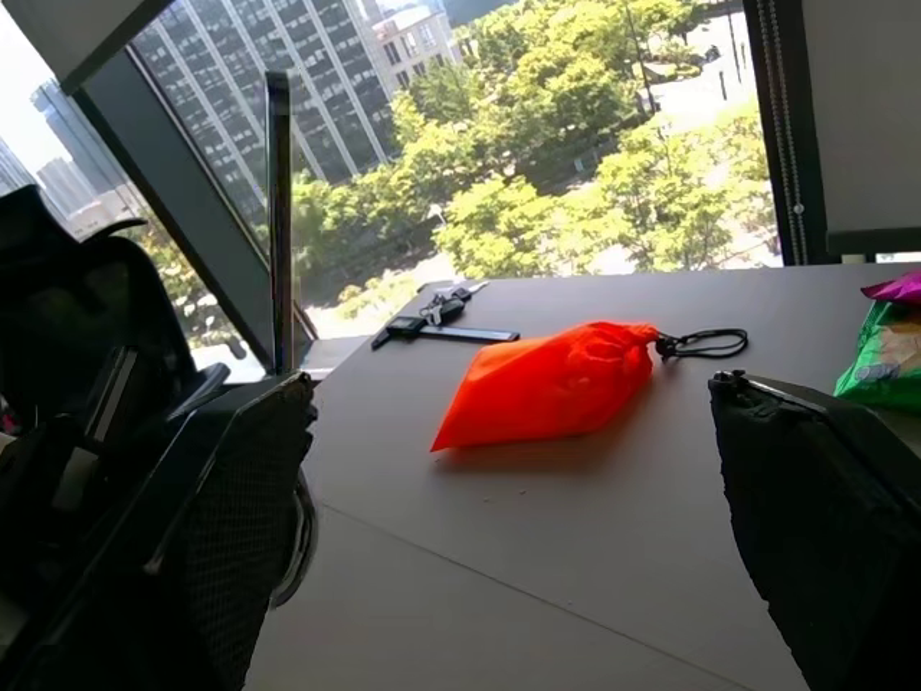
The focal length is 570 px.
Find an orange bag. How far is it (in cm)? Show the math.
Location: (556, 383)
Opposite edges: (447, 410), (746, 340)
Span in the image = √((746 − 447)² + (410 − 340)²) = 307 px
True span ≈ 26.7 cm
Distance from the camera = focal length × true span ÷ span in the image = 570 × 26.7 ÷ 307 = 49.6 cm
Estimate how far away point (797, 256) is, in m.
0.694
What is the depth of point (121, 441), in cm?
19.7
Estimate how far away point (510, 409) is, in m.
0.483
